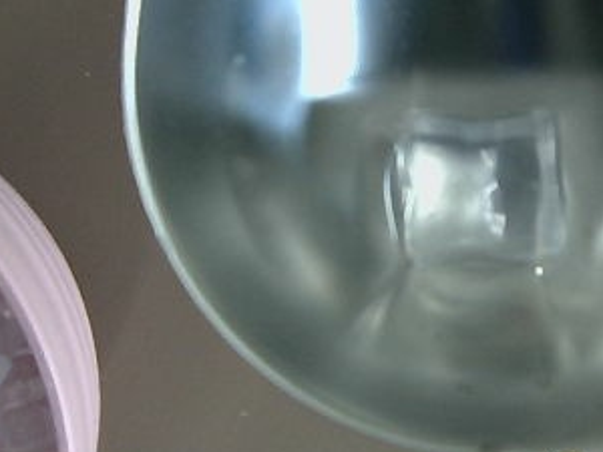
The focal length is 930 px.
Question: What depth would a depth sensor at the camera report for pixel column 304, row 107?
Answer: 14.0 centimeters

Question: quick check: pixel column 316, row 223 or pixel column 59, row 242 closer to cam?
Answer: pixel column 316, row 223

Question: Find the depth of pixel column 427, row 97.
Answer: 14.5 centimeters

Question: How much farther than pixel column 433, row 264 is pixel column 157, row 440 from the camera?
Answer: 20.4 centimeters

